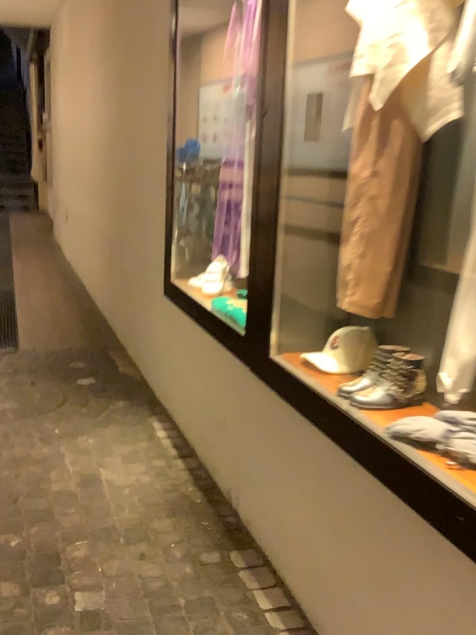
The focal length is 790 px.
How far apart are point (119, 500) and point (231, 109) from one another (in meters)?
1.62

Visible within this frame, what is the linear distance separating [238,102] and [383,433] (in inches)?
73.5

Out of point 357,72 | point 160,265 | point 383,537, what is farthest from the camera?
point 160,265

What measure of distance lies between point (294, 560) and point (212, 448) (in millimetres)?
850

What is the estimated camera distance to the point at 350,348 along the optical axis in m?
2.23

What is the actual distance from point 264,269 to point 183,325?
1.04 meters

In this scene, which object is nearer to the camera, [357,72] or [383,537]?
[383,537]

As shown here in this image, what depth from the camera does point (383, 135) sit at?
209cm

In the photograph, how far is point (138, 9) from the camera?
4.21 m

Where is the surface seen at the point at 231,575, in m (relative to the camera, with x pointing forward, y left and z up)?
(2.35, 0.02, -0.77)

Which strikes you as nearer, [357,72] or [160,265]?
[357,72]

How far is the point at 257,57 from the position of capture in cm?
270

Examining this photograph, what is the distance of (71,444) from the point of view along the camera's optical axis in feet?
10.7

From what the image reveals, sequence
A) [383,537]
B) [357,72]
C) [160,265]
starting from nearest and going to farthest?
[383,537]
[357,72]
[160,265]

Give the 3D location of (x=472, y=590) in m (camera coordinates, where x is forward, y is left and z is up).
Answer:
(1.40, -0.42, -0.49)

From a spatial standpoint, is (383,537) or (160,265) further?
(160,265)

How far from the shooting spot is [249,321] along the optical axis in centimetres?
253

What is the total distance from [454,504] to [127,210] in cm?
340

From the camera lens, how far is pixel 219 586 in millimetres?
2283

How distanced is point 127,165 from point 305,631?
10.1 ft

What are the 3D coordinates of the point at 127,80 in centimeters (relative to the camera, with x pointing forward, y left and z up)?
(448, 62, 133)

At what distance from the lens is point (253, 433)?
101 inches

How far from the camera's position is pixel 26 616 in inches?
81.7
